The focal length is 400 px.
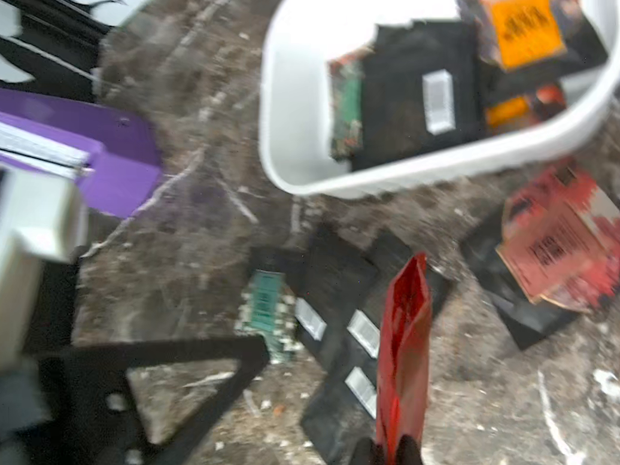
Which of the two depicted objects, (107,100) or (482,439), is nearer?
(482,439)

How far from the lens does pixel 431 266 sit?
0.278 meters

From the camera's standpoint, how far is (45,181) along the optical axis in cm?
17.2

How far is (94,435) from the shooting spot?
0.156 meters

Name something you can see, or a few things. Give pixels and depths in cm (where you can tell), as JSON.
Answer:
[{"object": "white storage box", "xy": [290, 114], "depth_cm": 33.2}, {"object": "red sachet", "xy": [402, 344]}]

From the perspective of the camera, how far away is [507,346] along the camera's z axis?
0.235 metres

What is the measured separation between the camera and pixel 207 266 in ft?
1.481

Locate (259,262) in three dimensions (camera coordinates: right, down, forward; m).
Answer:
(-0.044, 0.026, 0.398)

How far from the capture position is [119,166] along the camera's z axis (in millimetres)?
517

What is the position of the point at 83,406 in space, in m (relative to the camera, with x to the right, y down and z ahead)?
(-0.076, 0.056, 0.157)

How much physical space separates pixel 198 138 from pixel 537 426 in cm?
43.8

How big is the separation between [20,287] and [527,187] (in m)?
0.259

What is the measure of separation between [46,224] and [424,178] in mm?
195

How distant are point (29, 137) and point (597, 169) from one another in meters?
0.534

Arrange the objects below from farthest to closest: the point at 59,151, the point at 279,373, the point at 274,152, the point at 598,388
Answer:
the point at 59,151, the point at 279,373, the point at 274,152, the point at 598,388

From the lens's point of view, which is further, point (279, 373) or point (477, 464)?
point (279, 373)

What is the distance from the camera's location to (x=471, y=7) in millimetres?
258

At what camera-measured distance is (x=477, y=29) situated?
0.803 feet
